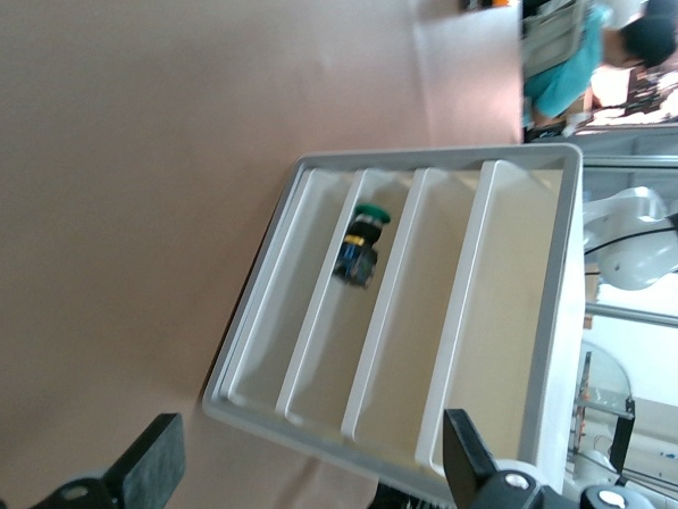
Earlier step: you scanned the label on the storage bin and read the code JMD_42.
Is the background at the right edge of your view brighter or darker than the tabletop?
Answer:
The background at the right edge is brighter, with some washed-out areas.
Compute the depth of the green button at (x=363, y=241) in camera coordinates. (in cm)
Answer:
About 42.2cm.
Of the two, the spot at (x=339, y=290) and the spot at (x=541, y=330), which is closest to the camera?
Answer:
The spot at (x=541, y=330) is the nearer one.
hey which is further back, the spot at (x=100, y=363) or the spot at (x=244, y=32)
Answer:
The spot at (x=244, y=32).
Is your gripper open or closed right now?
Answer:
Open
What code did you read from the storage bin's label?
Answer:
JMD_42
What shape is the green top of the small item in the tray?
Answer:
Round, like a disc
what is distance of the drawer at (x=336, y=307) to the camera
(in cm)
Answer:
Roughly 42.3cm from the viewpoint.
